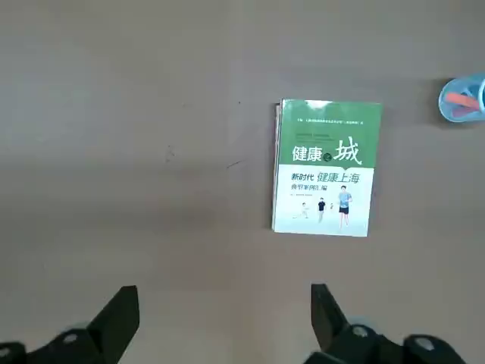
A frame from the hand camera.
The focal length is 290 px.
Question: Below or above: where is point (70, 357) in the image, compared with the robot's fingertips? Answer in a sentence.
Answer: In the image, point (70, 357) is below the robot's fingertips.

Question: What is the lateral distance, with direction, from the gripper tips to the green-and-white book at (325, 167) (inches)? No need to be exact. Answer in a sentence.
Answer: The off-center distance of the green-and-white book at (325, 167) from the gripper centerline is 6 inches right.

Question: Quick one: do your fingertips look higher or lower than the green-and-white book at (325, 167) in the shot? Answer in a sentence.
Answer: The fingertips are lower in the shot.

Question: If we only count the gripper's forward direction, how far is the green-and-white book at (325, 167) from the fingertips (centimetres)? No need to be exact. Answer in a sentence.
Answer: Moving straight along its axis, the tool tip reaches the level of the green-and-white book at (325, 167) after 38 centimetres.

